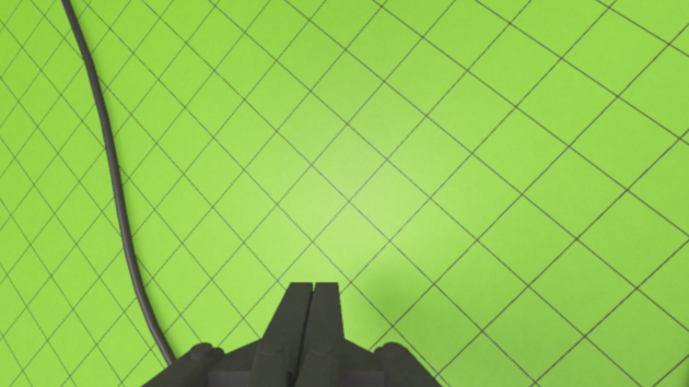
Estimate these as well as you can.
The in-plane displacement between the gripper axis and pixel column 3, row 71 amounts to 21.1 centimeters to the left and 10.2 centimeters up.
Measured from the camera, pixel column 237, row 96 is 20.0 centimeters away.
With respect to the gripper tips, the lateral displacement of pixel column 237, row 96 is 4.4 centimeters to the left.
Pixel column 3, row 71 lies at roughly 25.5 centimeters from the camera.
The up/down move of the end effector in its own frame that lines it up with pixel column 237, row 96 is 8.0 centimeters up.
